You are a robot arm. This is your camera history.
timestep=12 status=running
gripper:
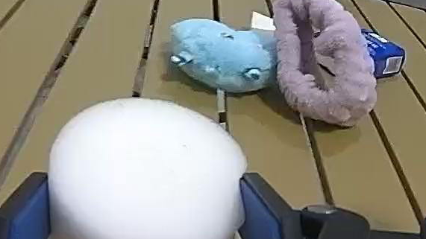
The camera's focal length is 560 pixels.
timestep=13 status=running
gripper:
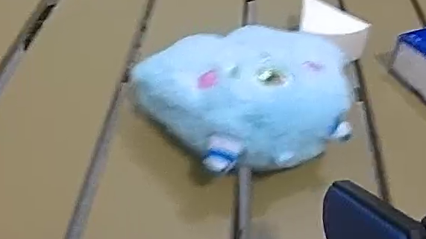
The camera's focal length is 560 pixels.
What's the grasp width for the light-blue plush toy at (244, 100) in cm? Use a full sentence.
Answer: To grasp the light-blue plush toy at (244, 100), the gripper must open about 8.3 centimeters.
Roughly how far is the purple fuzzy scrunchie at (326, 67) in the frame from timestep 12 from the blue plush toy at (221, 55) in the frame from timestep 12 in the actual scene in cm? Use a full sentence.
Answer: The blue plush toy at (221, 55) in the frame from timestep 12 lies at a distance from the purple fuzzy scrunchie at (326, 67) in the frame from timestep 12 of about 7.2 centimeters.
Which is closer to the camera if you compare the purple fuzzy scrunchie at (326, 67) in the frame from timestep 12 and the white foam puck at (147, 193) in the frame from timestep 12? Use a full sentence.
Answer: Depth-wise, of the purple fuzzy scrunchie at (326, 67) in the frame from timestep 12 and the white foam puck at (147, 193) in the frame from timestep 12, the nearer is the white foam puck.
